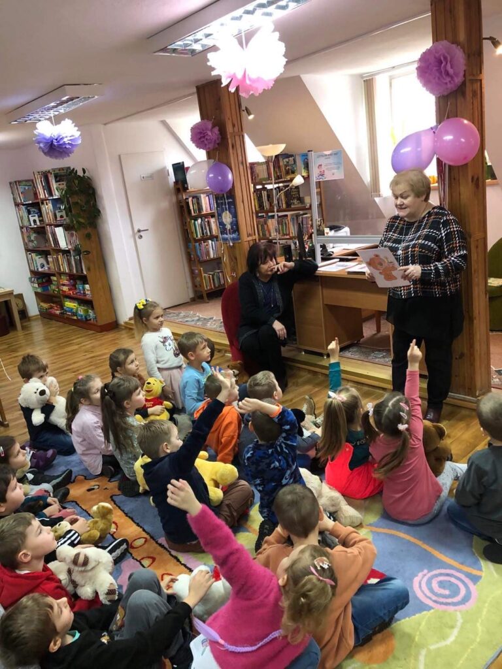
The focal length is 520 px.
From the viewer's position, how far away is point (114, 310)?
22.9ft

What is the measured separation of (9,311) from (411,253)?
6.57 m

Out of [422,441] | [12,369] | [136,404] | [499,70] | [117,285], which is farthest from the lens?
[117,285]

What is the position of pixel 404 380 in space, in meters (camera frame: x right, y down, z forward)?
(0.99, 0.30, 3.34)

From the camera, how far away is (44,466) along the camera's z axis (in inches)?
134

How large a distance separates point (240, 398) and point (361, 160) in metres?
3.57

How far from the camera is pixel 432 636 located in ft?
5.82

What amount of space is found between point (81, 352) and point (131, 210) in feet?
6.44

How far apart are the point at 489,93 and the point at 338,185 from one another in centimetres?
218

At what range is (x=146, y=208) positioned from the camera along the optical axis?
22.4 feet

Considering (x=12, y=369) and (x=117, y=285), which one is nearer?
(x=12, y=369)

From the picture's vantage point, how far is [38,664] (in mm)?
1320

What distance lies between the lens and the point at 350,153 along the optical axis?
5621mm

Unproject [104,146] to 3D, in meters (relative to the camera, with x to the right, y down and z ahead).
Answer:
(-1.79, -2.29, 6.32)

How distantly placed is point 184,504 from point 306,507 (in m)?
0.39

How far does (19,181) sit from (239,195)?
15.3 feet

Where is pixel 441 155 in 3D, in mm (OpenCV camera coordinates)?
(1079, -1012, 2932)

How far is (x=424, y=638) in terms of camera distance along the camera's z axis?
69.7 inches

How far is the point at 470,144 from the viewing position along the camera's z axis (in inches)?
112

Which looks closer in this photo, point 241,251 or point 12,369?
point 241,251

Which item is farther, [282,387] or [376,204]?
[376,204]

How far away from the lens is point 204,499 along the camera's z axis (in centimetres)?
227

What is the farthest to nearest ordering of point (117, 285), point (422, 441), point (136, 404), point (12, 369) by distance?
point (117, 285), point (12, 369), point (136, 404), point (422, 441)
